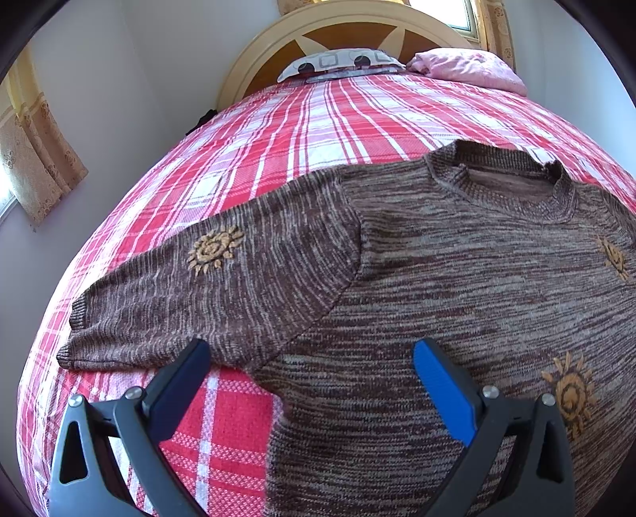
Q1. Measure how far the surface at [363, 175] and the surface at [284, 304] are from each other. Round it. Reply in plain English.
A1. Looks like 13 cm.

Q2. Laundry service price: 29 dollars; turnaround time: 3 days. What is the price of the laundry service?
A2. 29 dollars.

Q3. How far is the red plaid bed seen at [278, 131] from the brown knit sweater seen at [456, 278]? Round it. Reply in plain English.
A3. The distance is about 40 cm.

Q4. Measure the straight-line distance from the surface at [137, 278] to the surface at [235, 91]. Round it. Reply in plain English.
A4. About 157 cm apart.

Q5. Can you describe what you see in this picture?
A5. A brown knit sweater with sunflower-like decorations lies spread on a bed with a red and white plaid cover, with pillows at the headboard and dark gripper jaws in the foreground.

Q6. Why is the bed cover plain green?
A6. It isn't green; the bed cover is red and white plaid.

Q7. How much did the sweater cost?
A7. I can't tell from the photo.

